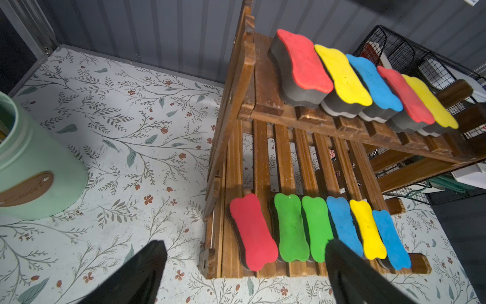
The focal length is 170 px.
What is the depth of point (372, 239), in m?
0.221
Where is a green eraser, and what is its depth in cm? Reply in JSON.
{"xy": [290, 226], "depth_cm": 19.7}
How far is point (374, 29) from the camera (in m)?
0.421
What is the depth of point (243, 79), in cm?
11.4
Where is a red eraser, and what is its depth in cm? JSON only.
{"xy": [252, 231], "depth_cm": 18.1}
